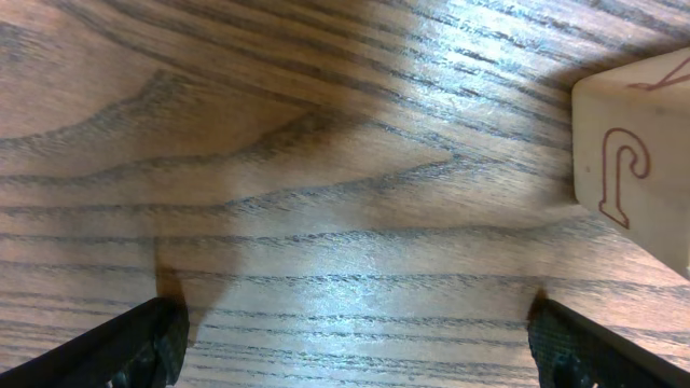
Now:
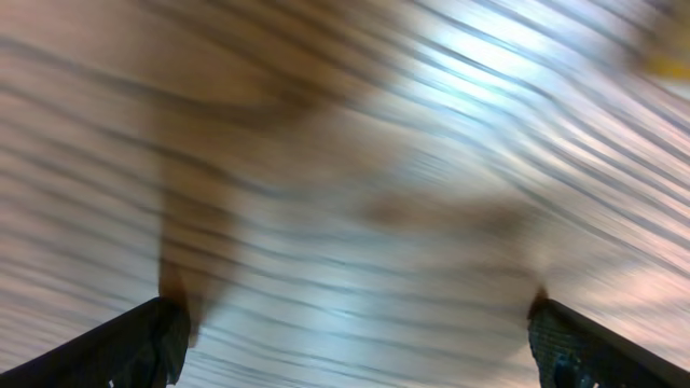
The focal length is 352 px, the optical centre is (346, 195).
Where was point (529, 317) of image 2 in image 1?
on the gripper
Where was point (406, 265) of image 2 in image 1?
[77, 172]
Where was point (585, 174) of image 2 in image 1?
[206, 19]
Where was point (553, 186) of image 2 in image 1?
[179, 43]
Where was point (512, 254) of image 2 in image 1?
[182, 139]
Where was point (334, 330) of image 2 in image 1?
[49, 262]
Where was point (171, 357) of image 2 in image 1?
on the gripper
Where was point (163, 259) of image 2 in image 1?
moved
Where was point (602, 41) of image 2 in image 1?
out of view
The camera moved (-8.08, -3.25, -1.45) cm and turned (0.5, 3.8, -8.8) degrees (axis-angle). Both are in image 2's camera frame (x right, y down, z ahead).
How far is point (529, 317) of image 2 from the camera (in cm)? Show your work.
In image 1: it moves with the camera, so can't triangulate
Estimated depth ≈ 9.6 cm
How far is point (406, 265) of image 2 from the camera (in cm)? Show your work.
In image 1: (77, 172)
Lens distortion: small
Corrected for the turn = (77, 172) rotated by (-0.5, -3.8, 8.8) degrees = (45, 129)
Parallax in x = 45 - 406 = -361 px
Pixels from centre = 45 - 346 = -301 px
Depth = (focal length * move right - pixels from centre * move ahead) / parallax = (352 * (-8.08) - (-301) * (-1.45)) / (-361) = (-2844.16 - 436.45) / (-361) = -3280.61 / (-361) = 9.1 cm
